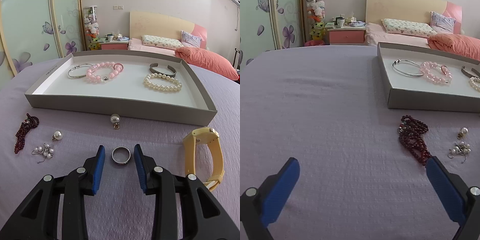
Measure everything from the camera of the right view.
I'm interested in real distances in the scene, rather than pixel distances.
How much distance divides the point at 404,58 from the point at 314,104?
251mm

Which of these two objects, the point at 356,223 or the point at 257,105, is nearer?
the point at 356,223

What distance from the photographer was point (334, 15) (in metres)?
1.80

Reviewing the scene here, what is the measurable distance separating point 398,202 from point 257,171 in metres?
0.16

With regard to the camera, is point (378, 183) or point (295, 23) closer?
point (378, 183)

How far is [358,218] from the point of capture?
121 mm

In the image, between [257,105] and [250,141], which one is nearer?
[250,141]

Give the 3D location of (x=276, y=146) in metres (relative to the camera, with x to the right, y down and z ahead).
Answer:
(-0.103, 0.033, 0.171)

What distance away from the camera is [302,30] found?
1.85 meters

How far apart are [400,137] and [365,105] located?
74mm

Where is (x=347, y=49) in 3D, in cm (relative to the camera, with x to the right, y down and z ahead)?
(-3.4, -19.0, 39.0)

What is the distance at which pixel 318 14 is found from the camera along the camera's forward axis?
5.322 ft

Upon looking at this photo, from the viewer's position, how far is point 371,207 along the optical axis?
5.08 inches

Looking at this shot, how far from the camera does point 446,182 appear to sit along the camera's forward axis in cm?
7.6

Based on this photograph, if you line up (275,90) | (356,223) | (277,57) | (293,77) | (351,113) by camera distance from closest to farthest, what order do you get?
(356,223) → (351,113) → (275,90) → (293,77) → (277,57)

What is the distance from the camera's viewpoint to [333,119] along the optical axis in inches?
8.17

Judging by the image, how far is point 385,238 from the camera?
10.7cm

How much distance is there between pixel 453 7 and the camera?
5.144ft

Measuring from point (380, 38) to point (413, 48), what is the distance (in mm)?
1238

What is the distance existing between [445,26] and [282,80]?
232.7 centimetres

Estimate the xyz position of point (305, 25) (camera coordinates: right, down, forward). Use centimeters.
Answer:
(-77.5, -132.5, 181.0)

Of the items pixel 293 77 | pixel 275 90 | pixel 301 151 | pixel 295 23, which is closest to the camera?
pixel 301 151

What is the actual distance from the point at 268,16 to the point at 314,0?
2.596 feet
